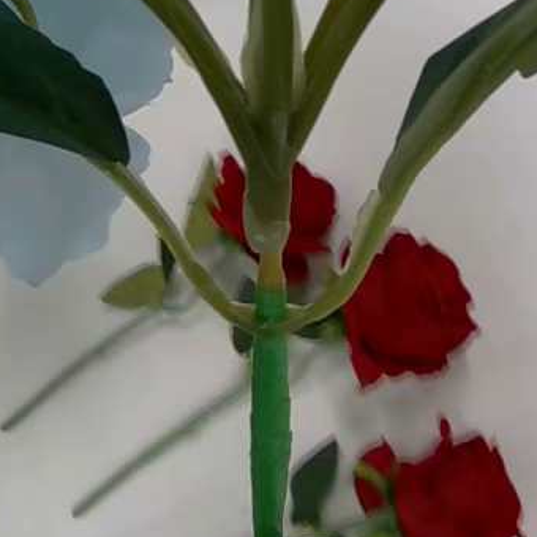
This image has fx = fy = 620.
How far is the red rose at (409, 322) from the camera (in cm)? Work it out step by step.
Real size ≈ 8.0 cm
Edge pixels: (392, 233), (420, 373)
Size in pixels = √((420 − 392)² + (373 − 233)²) = 143 px
Distance from the camera = focal length × real size ÷ size in pixels = 620 × 8.0 ÷ 143 = 34.7 cm
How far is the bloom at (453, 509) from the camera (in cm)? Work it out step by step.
Real size ≈ 6.2 cm
Edge pixels: (401, 536), (510, 482)
Size in pixels = √((510 − 401)² + (536 − 482)²) = 122 px
Distance from the camera = focal length × real size ÷ size in pixels = 620 × 6.2 ÷ 122 = 31.5 cm
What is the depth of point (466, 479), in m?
0.30
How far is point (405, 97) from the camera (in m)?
0.44
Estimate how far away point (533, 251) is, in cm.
37.7
